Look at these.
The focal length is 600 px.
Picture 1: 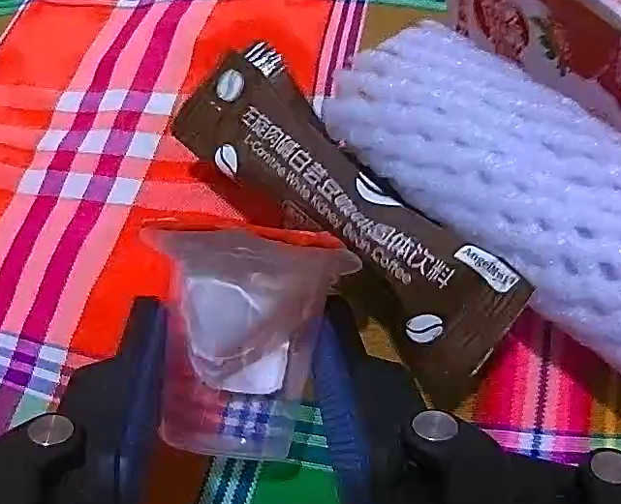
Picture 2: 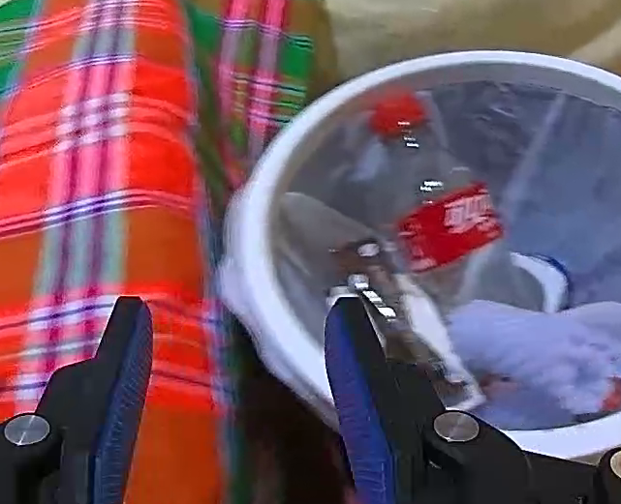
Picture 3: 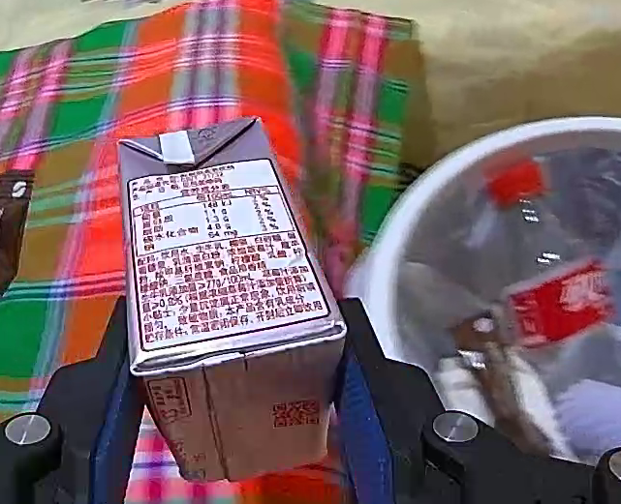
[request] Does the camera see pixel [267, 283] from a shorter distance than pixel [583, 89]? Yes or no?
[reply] yes
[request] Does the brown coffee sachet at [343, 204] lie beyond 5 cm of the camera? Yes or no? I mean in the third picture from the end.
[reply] yes
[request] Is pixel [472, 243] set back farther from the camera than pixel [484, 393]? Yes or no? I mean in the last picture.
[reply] yes
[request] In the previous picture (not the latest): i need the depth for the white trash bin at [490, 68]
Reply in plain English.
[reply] 32.7 cm, roughly.
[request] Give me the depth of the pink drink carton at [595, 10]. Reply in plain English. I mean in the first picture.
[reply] Looks like 10.6 cm.
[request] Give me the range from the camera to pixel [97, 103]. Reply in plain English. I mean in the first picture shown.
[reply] I'd estimate 17.4 cm.
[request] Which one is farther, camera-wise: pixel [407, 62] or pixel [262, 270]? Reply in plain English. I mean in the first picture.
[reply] Pixel [407, 62], it's more distant.
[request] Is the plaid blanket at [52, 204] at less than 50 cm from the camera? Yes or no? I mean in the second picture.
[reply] yes
